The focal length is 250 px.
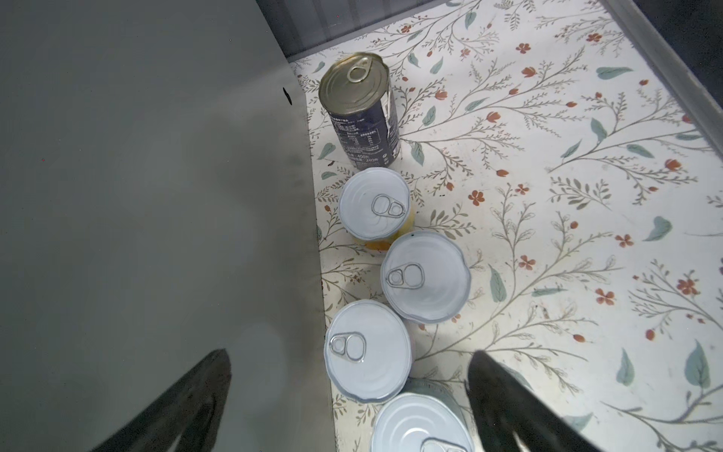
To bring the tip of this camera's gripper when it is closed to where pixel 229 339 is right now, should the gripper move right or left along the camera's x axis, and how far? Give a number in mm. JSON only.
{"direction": "left", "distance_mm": 73}

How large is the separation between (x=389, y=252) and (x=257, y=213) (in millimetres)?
121

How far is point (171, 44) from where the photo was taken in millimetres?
164

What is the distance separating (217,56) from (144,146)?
0.120 metres

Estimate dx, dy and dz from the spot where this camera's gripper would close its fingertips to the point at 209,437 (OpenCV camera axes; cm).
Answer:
(-4.4, 1.5, -1.3)

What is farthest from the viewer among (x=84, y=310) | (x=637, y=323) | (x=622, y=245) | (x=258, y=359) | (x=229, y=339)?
(x=622, y=245)

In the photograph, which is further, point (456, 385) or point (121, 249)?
point (456, 385)

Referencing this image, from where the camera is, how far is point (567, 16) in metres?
0.334

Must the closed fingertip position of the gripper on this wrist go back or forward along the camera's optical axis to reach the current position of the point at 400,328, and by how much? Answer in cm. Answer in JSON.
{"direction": "forward", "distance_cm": 11.6}

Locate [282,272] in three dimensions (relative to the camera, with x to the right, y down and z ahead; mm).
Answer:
(-60, 44, 231)

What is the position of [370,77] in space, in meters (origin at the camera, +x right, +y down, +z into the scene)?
(0.022, -0.134, 0.253)

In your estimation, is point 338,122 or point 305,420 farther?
point 338,122

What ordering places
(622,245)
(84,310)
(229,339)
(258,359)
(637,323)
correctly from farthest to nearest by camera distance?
(622,245)
(637,323)
(258,359)
(229,339)
(84,310)

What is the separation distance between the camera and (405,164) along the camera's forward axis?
33.0cm

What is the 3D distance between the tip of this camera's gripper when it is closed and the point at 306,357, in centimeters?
16.4

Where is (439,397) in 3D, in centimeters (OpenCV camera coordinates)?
(7.2, 13.2, 20.1)

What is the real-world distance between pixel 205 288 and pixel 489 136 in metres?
0.329

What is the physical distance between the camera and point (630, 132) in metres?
0.265

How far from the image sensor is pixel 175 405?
0.067 m

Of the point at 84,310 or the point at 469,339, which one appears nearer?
the point at 84,310

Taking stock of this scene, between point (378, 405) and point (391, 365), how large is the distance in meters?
0.074

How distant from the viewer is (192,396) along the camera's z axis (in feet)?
0.239

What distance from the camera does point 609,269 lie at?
0.232 metres

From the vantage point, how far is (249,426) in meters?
0.159

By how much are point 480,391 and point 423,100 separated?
0.348m

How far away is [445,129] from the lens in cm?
32.9

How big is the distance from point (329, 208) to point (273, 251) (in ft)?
0.421
